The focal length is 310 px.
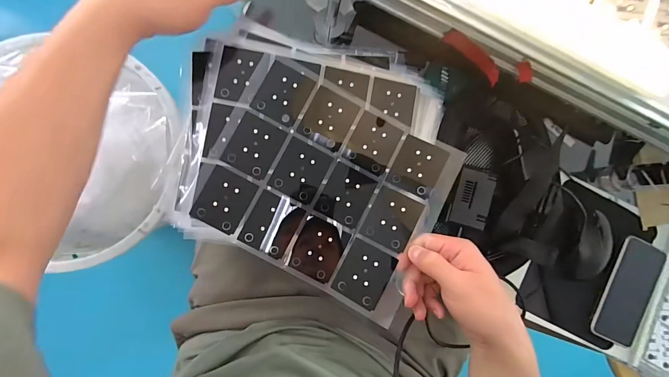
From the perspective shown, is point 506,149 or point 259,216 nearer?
point 259,216

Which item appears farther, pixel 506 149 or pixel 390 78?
pixel 506 149

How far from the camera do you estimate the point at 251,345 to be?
14.74 inches

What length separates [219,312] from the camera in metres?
0.47

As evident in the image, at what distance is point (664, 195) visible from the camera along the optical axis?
46.4cm

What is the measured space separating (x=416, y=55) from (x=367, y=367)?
0.45 meters

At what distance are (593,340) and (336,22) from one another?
2.016 feet

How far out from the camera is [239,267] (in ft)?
1.58

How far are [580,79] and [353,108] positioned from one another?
0.24 meters

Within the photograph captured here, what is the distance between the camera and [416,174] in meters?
0.37

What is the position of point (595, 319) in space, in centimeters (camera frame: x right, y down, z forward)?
(40.1, 20.2, 47.5)

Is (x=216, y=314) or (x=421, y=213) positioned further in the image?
(x=216, y=314)

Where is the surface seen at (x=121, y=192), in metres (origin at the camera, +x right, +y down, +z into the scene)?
(-0.411, 0.008, 0.599)

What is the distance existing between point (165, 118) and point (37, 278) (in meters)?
0.40

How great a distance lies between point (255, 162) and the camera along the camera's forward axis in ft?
1.17

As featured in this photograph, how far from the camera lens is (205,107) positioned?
0.36 m

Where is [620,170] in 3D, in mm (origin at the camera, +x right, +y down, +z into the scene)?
(450, -28, 488)

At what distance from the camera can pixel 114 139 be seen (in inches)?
22.31

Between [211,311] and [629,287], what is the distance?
25.45 inches

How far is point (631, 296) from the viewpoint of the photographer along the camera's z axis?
1.587 feet

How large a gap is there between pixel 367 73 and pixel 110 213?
551 millimetres
